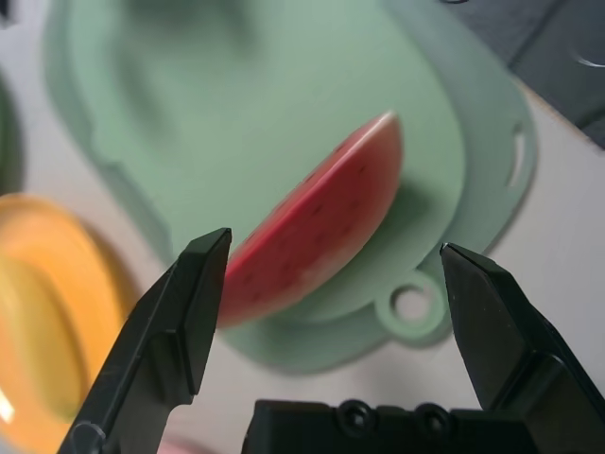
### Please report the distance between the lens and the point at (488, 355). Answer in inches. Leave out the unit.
3.6

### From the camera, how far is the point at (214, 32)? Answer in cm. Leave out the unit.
24.0

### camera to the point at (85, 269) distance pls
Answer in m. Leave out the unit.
0.285

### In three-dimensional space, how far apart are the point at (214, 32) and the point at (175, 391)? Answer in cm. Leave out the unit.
22.7

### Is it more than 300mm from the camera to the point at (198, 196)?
no

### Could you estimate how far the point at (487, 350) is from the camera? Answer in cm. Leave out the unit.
9.1

